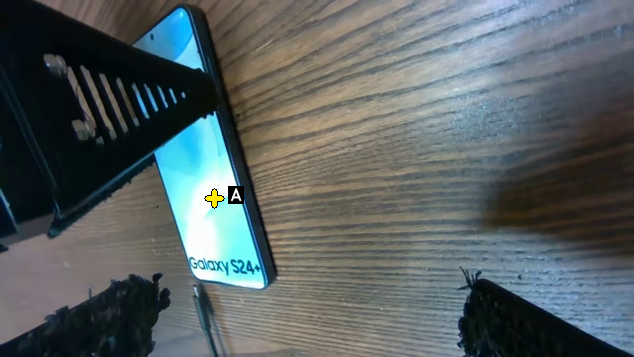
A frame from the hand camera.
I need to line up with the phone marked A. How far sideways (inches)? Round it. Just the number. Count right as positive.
-2
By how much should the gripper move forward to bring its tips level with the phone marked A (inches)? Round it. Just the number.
4
